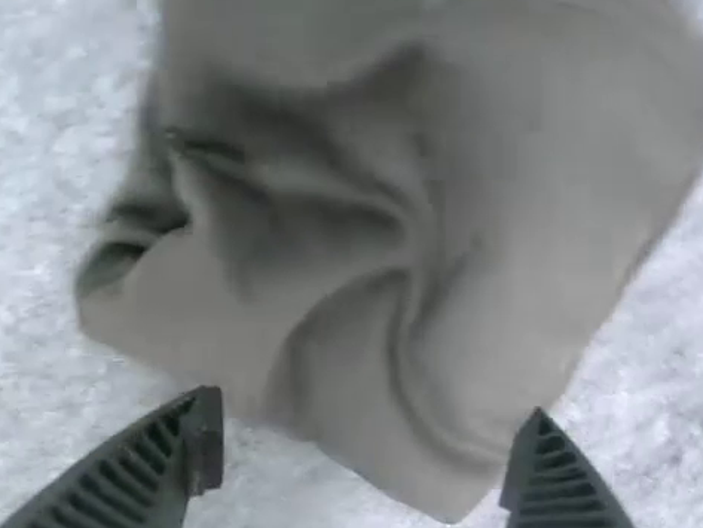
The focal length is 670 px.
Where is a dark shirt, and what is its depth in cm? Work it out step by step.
Position in the image: (405, 195)
Endpoints: (159, 39), (625, 285)
Apparent size = sqrt((625 - 159)^2 + (285 - 39)^2) = 527 px
Actual size: about 15.7 cm
Distance = focal length * actual size / apparent size = 670 * 15.7 / 527 = 20.0 cm
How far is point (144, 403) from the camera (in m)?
0.221
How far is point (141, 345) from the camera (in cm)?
20.4
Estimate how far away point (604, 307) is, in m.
0.206
